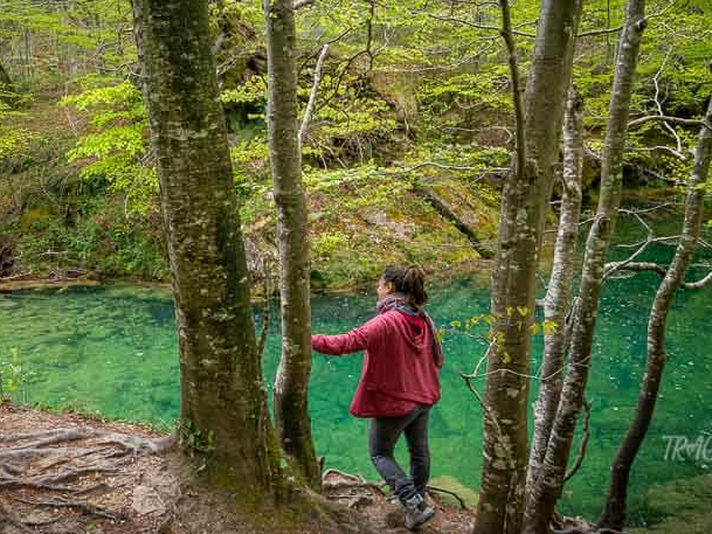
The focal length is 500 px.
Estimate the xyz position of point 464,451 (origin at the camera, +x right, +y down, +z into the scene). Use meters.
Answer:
(1.43, 2.47, 7.13)

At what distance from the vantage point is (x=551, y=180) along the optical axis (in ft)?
8.74

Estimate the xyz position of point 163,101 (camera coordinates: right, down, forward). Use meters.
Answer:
(-1.13, -0.97, 2.74)

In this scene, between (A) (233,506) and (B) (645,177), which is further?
(B) (645,177)

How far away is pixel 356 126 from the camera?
8016 millimetres

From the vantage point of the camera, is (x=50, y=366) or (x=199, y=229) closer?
(x=199, y=229)

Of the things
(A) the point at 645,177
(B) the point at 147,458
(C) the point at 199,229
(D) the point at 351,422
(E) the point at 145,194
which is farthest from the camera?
(A) the point at 645,177

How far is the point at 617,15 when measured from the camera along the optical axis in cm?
989

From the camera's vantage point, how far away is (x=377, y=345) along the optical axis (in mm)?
3869

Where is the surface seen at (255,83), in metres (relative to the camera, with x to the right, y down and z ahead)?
(-1.86, -3.36, 8.67)

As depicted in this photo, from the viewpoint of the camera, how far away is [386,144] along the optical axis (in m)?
13.3

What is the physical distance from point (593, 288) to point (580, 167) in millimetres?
984

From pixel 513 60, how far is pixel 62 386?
7941 mm

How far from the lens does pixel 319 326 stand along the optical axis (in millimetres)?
10157

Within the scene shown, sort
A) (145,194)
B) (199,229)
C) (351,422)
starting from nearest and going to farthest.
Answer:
1. (199,229)
2. (351,422)
3. (145,194)

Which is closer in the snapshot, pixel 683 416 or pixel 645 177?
pixel 683 416

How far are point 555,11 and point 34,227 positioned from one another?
14.9 metres

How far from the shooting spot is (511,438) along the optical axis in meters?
3.13

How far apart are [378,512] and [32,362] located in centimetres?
665

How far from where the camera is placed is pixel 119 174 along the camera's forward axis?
10631 millimetres

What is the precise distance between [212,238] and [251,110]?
11.2m

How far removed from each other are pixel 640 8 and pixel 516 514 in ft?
11.7

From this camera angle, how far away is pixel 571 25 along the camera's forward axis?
2.46 meters
